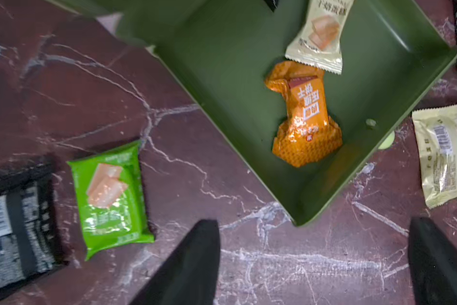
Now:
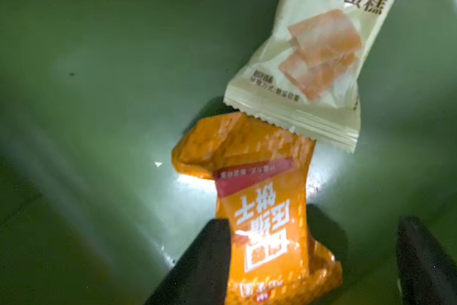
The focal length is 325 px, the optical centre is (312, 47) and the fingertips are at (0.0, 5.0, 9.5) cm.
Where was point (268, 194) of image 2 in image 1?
[309, 87]
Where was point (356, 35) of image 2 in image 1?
[337, 23]
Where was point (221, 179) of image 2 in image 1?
[290, 81]
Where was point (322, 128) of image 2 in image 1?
[327, 64]
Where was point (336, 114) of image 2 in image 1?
[332, 56]
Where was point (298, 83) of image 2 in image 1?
[316, 44]
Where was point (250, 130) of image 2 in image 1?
[297, 66]
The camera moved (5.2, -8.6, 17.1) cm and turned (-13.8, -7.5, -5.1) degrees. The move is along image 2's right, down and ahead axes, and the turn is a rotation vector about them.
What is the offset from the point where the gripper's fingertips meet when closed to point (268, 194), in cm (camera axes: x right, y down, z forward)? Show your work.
In image 1: (309, 87)
Lens distortion: small
Corrected for the turn = (309, 87) rotated by (13.8, 7.5, 5.1) degrees = (352, 10)
Parallax in y = 10 − 194 = -184 px
Pixels from centre = 10 − 47 = -37 px
Depth = (focal length × move down − pixels from centre × move ahead) ÷ parallax = (325 × (-8.6) − (-37) × 17.1) ÷ (-184) = (-2795 − (-632.7)) ÷ (-184) = -2162.3 ÷ (-184) = 11.8 cm
Right of the camera ≈ -1.6 cm
Down from the camera ≈ 5.0 cm
From the fingertips = (right, down, depth) − fingertips = (-1.6, 5.0, 11.8) − (0.0, 5.0, 9.5) = (-1.6, 0.0, 2.3) cm
Is that point where the fingertips would close? no
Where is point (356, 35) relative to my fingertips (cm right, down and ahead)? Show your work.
In image 1: (337, 23)
Lens distortion: small
Corrected for the turn = (337, 23) rotated by (13.8, 7.5, 5.1) degrees = (389, -56)
Parallax in y = -56 − 35 = -91 px
Pixels from centre = -56 − 47 = -103 px
Depth = (focal length × move down − pixels from centre × move ahead) ÷ parallax = (325 × (-8.6) − (-103) × 17.1) ÷ (-91) = (-2795 − (-1761.3)) ÷ (-91) = -1033.7 ÷ (-91) = 11.4 cm
Right of the camera = (x − centre x) × depth ÷ focal length = (356 − 312) × 11.4 ÷ 325 = 1.5 cm
Down from the camera = (y − centre y) × depth ÷ focal length = (35 − 47) × 11.4 ÷ 325 = -0.4 cm
From the fingertips = (right, down, depth) − fingertips = (1.5, -0.4, 11.4) − (0.0, 5.0, 9.5) = (1.5, -5.4, 1.9) cm
Is that point where the fingertips would close? no
